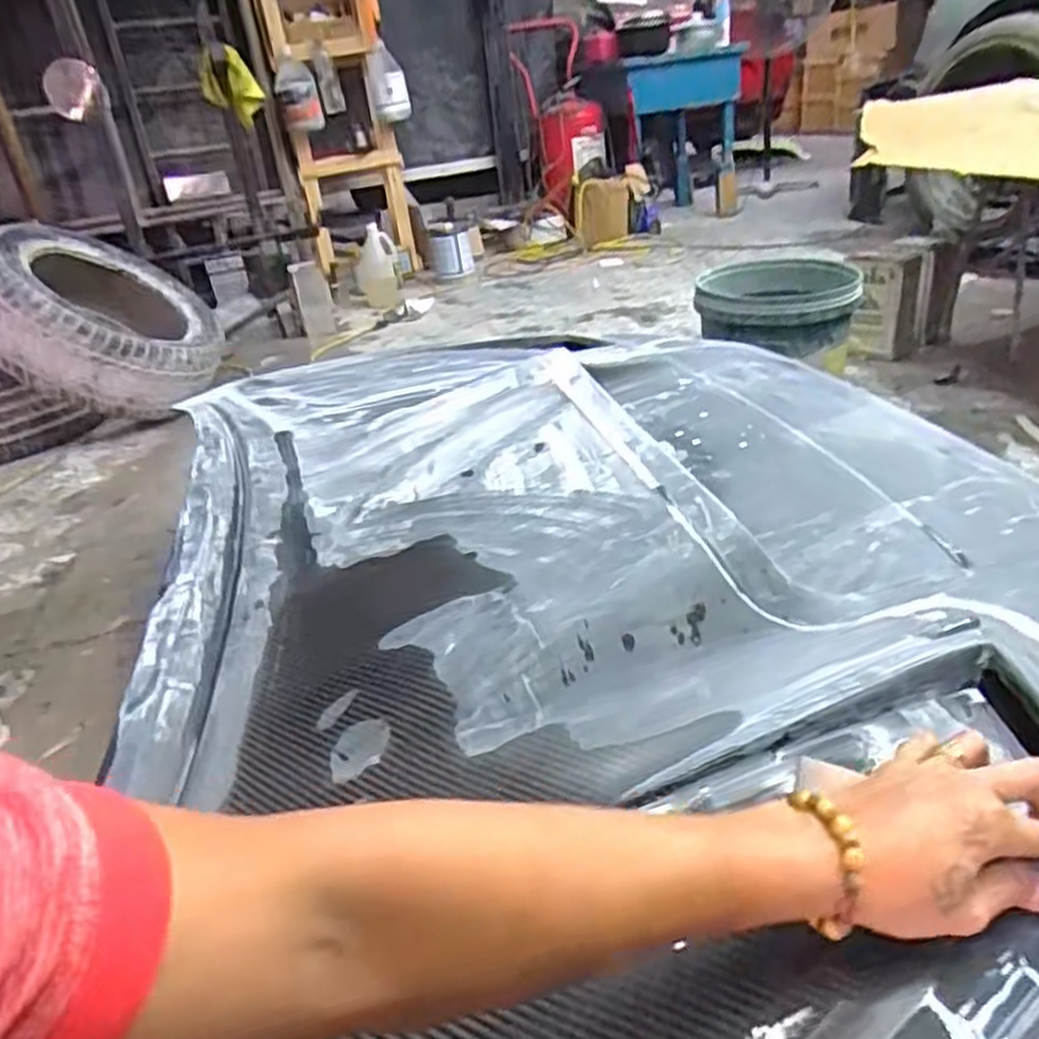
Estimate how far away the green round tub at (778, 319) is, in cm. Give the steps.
Endpoints: (696, 280), (851, 318)
Actual size ≈ 31.3 cm
Size in pixels = sqrt((851 - 696)^2 + (318 - 280)^2) = 160 px
Focal length ≈ 790 px
Distance from the camera = focal length * actual size / size in pixels = 790 * 31.3 / 160 = 154.5 cm
